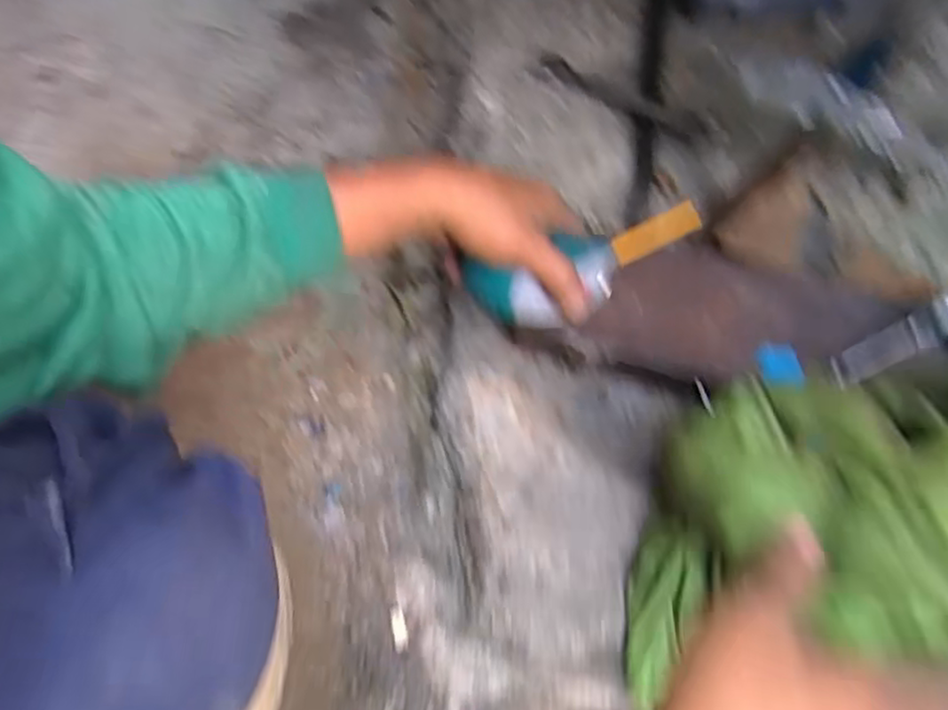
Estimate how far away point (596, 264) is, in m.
0.496
